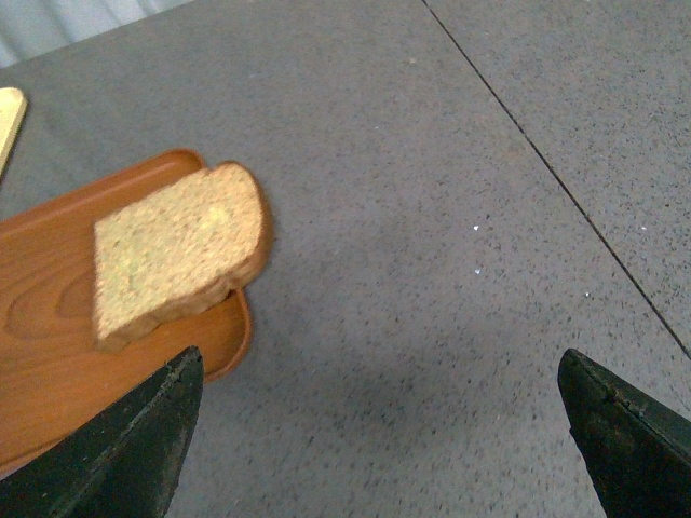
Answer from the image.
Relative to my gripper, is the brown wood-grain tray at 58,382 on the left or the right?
Pretty sure it's left.
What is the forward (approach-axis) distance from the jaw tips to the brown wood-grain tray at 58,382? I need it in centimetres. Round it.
About 14 centimetres along the axis.
